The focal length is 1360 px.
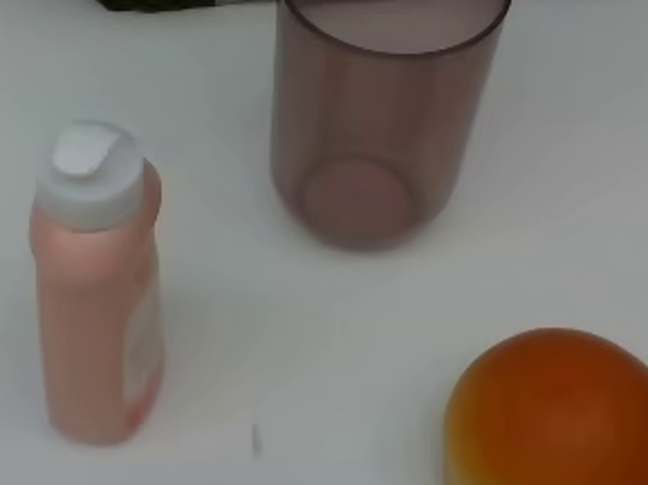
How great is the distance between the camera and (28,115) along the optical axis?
49.3 cm

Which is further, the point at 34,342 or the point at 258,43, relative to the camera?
the point at 258,43

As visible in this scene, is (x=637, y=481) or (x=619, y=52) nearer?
(x=637, y=481)

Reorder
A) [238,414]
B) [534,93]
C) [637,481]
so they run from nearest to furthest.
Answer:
[637,481] → [238,414] → [534,93]

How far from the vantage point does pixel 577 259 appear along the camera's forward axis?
1.565ft

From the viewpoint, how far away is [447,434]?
399 millimetres

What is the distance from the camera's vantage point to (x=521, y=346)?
0.40m

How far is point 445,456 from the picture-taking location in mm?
402

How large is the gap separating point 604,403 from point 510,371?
0.089 ft

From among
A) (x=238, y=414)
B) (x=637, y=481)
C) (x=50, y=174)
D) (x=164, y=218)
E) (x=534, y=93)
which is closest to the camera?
(x=50, y=174)

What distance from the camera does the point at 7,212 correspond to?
1.524ft

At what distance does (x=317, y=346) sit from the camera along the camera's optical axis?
0.44 m

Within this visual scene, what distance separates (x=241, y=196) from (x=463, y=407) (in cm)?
12.7

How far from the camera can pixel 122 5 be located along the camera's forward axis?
1.738 ft

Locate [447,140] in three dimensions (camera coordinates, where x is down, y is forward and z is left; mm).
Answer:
(-31, 427, -38)

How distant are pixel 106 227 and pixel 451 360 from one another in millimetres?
151

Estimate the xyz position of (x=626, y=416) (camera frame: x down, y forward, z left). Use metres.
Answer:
(0.047, 0.380, -0.082)

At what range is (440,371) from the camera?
44.2 centimetres

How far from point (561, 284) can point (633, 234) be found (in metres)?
0.04

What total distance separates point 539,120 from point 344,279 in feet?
0.35

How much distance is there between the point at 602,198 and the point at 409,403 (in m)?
0.12

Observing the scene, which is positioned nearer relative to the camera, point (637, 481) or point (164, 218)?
point (637, 481)

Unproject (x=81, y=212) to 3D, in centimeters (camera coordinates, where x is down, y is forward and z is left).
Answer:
(-0.8, 32.9, 5.9)
